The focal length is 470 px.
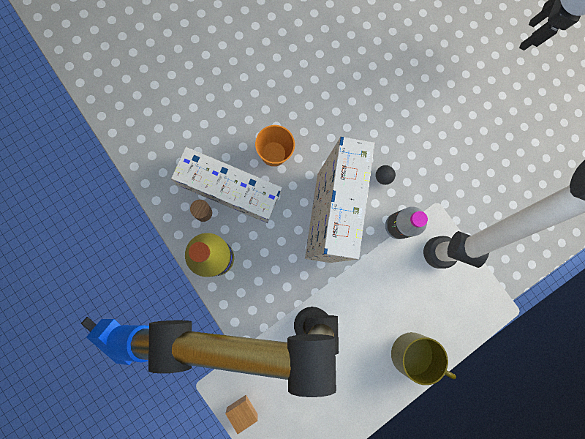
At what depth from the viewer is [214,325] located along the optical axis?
1656 millimetres

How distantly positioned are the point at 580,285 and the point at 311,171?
48.15 inches

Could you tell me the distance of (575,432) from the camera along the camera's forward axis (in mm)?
1025

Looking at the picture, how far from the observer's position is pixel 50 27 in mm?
1023

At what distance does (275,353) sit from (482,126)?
0.773 metres

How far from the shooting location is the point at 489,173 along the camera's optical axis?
1062mm

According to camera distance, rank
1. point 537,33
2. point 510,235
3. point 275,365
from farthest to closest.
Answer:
point 537,33 → point 510,235 → point 275,365

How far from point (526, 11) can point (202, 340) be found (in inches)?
41.82

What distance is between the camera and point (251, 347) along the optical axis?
1.935ft

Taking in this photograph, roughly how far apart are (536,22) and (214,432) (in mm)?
1523

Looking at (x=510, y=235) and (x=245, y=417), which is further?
(x=245, y=417)

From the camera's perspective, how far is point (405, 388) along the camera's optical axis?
99.3 centimetres

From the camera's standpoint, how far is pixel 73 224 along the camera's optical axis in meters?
1.658

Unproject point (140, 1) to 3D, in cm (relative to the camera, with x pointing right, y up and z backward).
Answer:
(-34.0, 48.7, -104.5)

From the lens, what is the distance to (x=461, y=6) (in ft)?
3.618

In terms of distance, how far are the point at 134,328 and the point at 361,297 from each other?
492mm

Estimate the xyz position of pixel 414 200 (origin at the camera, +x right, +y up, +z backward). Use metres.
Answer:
(0.272, 0.041, -1.041)

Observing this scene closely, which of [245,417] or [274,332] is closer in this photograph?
[245,417]

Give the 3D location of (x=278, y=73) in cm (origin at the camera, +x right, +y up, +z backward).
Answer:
(-3.0, 32.7, -105.1)

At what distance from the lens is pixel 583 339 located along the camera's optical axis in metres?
1.345

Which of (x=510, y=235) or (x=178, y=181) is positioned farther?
(x=178, y=181)

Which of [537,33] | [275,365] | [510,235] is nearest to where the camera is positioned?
[275,365]

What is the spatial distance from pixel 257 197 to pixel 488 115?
22.58 inches
